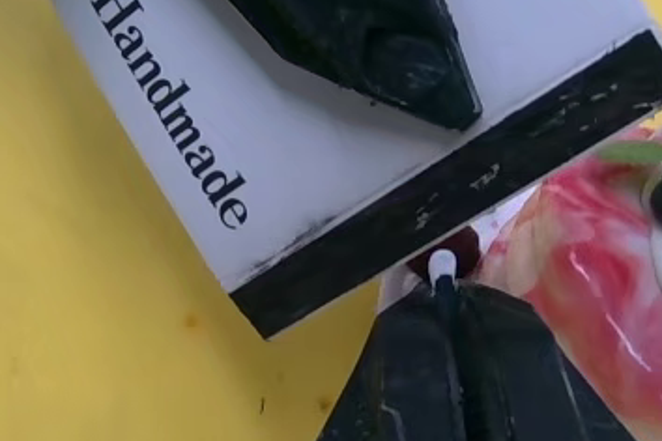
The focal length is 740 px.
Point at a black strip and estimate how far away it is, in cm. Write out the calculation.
Location: (633, 79)
Endpoints: (440, 161), (474, 217)
Span in pixels = √((474 - 440)² + (217 - 161)²) = 66 px
Real span ≈ 1.0 cm
Distance = focal length · real span / span in pixels = 740 · 1.0 / 66 = 11.2 cm
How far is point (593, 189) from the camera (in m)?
0.163
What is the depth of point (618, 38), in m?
0.103
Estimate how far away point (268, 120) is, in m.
0.121
